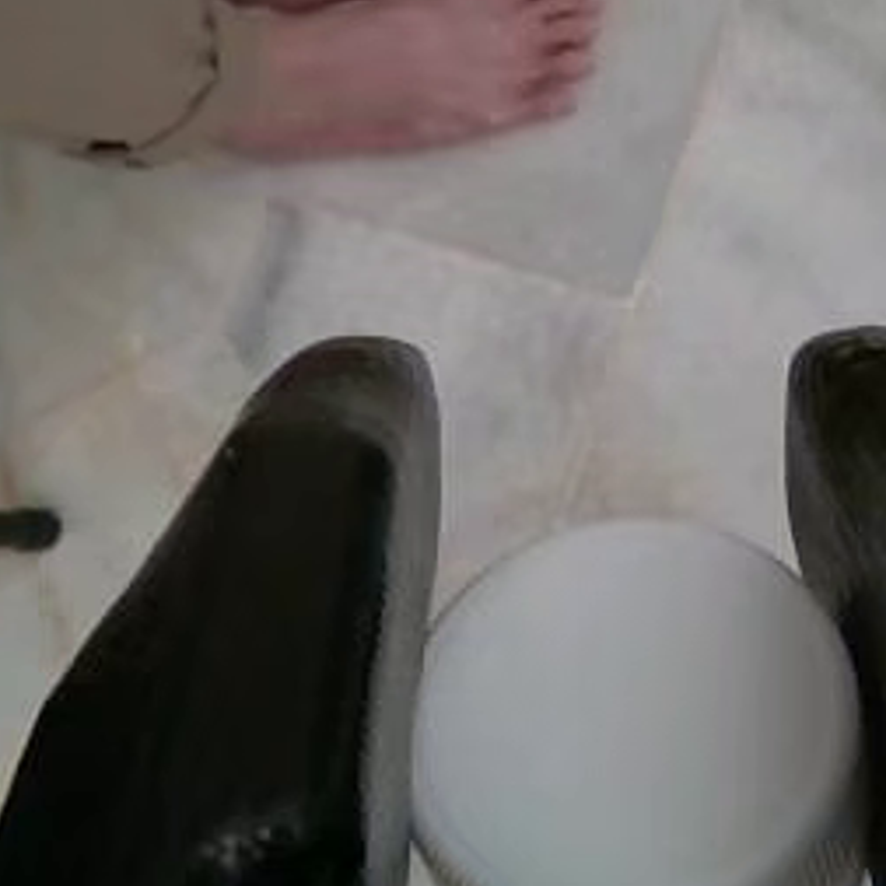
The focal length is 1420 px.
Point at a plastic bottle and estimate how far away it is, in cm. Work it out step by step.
Location: (642, 786)
Endpoints: (426, 862), (863, 804)
Apparent size = √((863 − 426)² + (862 − 804)²) = 441 px
Actual size ≈ 2.4 cm
Depth = focal length × actual size ÷ apparent size = 1420 × 2.4 ÷ 441 = 7.7 cm
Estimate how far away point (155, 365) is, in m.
0.791
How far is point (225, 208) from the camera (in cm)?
80.1
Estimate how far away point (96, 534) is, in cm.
77.9
